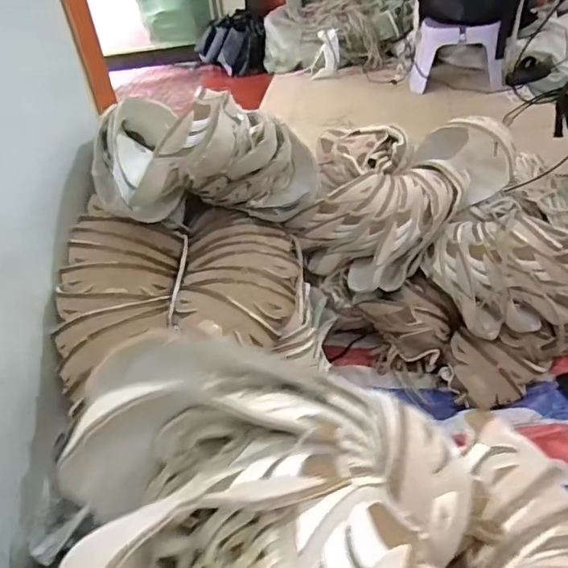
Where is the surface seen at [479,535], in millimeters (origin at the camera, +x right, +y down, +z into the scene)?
(164, 211, 449)

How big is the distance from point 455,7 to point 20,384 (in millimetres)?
1749

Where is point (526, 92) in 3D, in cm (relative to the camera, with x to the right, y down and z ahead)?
(85.1, -67.3, 187.8)

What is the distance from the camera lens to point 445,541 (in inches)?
17.46

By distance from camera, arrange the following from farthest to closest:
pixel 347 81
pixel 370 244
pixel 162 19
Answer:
pixel 162 19, pixel 347 81, pixel 370 244

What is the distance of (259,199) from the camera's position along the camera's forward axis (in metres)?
0.89

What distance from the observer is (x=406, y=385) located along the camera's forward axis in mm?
1020

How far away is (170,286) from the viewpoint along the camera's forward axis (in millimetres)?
818

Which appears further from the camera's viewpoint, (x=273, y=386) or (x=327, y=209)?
(x=327, y=209)

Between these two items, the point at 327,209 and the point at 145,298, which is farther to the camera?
the point at 327,209

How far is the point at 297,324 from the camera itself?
2.868ft

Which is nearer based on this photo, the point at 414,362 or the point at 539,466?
the point at 539,466

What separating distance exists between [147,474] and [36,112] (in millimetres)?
576

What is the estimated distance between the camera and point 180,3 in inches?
90.58

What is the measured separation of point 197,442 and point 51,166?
55.2cm

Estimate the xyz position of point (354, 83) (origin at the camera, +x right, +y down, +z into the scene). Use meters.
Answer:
(0.271, -0.773, 2.062)

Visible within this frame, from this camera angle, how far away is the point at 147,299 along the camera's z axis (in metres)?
0.79

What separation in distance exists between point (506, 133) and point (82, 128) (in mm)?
713

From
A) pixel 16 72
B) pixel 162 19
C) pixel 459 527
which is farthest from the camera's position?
pixel 162 19

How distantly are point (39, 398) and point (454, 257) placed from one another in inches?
27.39

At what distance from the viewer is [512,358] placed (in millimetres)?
897

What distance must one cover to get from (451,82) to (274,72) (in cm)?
72.1

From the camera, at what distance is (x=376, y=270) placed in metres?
0.93
